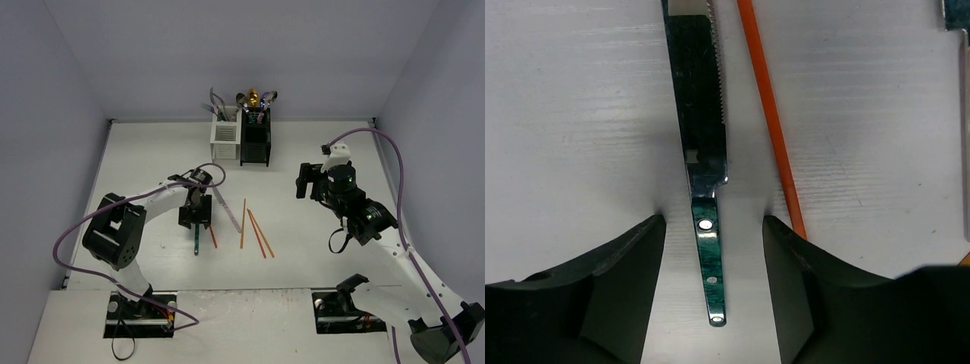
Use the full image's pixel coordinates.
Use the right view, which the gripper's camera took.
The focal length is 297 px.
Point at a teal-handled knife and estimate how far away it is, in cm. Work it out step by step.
Location: (703, 152)
Opposite edges: (684, 164), (726, 158)
Apparent size = √((726 − 684)² + (164 − 158)²) = 42 px
True size ≈ 1.7 cm
Depth = focal length × true size ÷ apparent size = 297 × 1.7 ÷ 42 = 12.0 cm
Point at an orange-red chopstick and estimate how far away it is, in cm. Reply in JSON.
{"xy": [772, 122], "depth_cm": 11.3}
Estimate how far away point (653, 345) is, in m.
0.24
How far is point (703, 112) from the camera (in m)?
0.11
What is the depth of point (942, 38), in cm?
9.7
